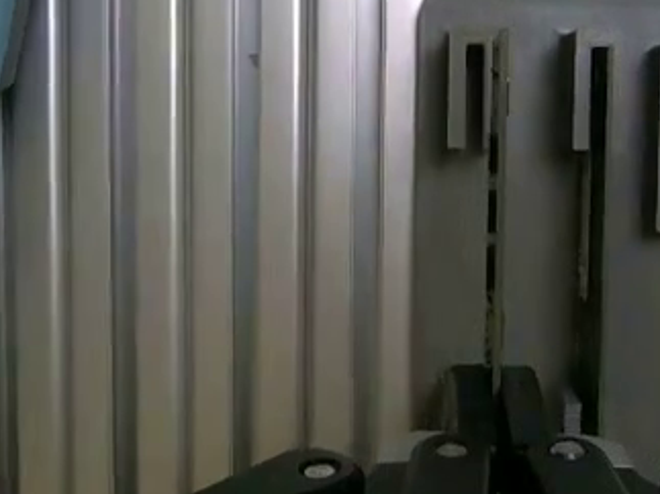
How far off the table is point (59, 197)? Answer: It's 0.0 cm up.
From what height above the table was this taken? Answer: It's 26.0 cm up.
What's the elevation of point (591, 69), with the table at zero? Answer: Its height is 2.5 cm.
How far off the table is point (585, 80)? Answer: Its height is 2.7 cm.
